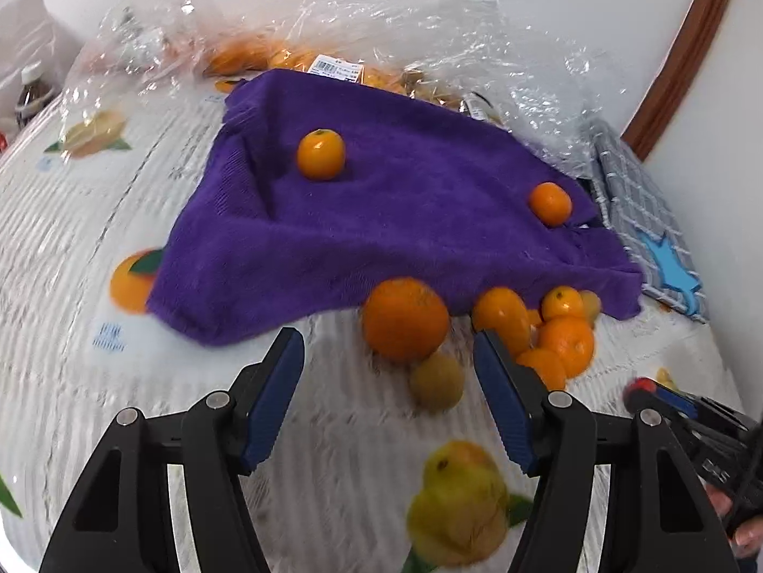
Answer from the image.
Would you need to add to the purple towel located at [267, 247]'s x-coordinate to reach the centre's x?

yes

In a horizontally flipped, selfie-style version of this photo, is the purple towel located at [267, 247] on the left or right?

right

